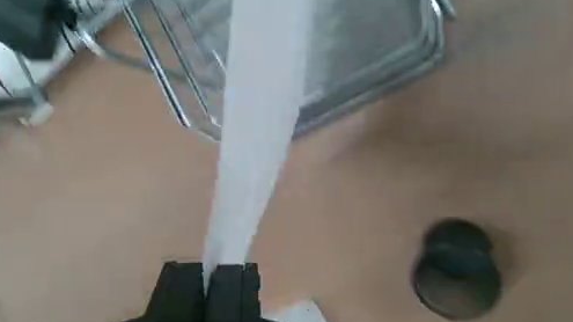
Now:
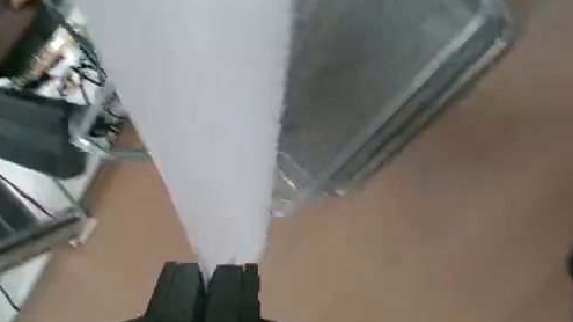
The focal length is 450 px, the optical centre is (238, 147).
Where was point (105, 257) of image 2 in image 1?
[52, 143]
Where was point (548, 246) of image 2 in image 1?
[415, 222]
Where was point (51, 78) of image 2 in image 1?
out of view
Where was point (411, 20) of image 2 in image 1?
[372, 24]
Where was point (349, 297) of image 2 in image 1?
[257, 226]
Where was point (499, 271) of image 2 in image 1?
[375, 232]
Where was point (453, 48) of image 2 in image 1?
[393, 55]
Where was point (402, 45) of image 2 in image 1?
[359, 41]
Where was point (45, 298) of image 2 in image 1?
out of view
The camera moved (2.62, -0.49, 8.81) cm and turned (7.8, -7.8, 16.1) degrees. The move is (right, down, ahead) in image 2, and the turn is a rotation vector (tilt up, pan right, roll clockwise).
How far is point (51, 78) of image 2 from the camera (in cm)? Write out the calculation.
Same point in image 1: out of view, so can't triangulate
Depth by eye ~ 77.2 cm
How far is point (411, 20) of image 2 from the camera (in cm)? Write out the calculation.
Same point in image 1: (372, 24)
Lens distortion: small
Without the rotation = (372, 24) rotated by (-7.8, 7.8, -16.1) degrees = (403, 42)
Parallax in y = 42 - 20 = 22 px
Pixels from centre = 42 - 147 = -105 px
Depth = (focal length * move down - pixels from centre * move ahead) / parallax = (450 * (-0.49) - (-105) * 8.81) / 22 = (-220.5 - (-925.05)) / 22 = 704.55 / 22 = 32.0 cm
